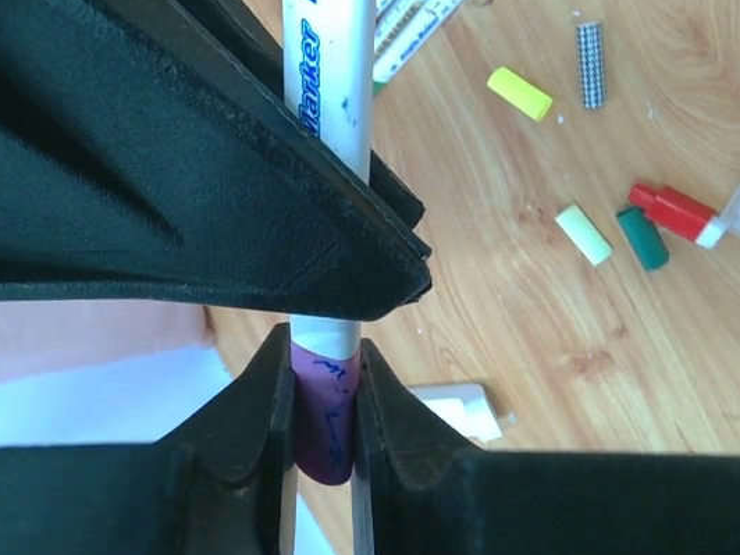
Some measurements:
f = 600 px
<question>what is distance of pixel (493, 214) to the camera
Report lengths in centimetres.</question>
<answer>Approx. 34.0 centimetres</answer>
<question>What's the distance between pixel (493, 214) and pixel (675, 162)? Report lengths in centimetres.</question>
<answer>Approx. 9.8 centimetres</answer>
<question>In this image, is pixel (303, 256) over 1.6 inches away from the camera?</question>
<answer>Yes</answer>
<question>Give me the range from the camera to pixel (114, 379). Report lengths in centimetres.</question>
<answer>Approx. 60.4 centimetres</answer>
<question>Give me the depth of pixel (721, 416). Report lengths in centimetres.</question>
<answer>Approx. 31.2 centimetres</answer>
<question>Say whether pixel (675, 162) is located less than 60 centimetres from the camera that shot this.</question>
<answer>Yes</answer>
